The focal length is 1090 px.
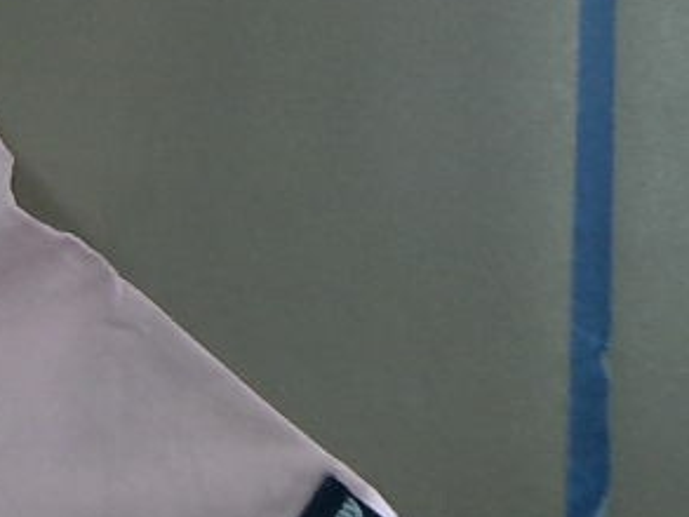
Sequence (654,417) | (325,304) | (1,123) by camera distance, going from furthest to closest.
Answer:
1. (1,123)
2. (325,304)
3. (654,417)

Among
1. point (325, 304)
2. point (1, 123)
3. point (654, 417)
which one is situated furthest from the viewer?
point (1, 123)

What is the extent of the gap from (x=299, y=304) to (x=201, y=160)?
0.050m

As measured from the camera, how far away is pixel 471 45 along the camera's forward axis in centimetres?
29.9

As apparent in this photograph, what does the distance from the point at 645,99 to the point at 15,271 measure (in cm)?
17.3

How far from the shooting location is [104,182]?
0.985 ft

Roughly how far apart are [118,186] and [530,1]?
0.411 ft

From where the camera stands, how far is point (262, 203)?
0.956 feet

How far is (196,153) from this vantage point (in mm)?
299

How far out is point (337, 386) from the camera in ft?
0.894

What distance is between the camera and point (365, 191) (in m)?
0.289

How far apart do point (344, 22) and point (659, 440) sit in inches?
5.61

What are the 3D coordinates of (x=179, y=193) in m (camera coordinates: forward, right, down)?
(0.296, -0.044, -0.018)

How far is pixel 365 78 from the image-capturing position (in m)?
0.300

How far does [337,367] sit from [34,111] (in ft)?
0.377

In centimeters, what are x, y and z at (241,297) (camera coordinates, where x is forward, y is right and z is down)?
(28.4, -2.6, 1.0)

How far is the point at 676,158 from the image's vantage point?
0.279m

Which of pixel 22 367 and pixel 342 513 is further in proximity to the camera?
pixel 22 367

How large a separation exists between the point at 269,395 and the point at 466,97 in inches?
3.74

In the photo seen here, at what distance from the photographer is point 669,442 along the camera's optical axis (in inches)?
10.10

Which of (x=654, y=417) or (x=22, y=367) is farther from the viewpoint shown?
(x=22, y=367)

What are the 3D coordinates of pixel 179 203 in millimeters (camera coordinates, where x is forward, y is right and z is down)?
(295, -44, -15)

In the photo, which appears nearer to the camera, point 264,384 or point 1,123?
point 264,384
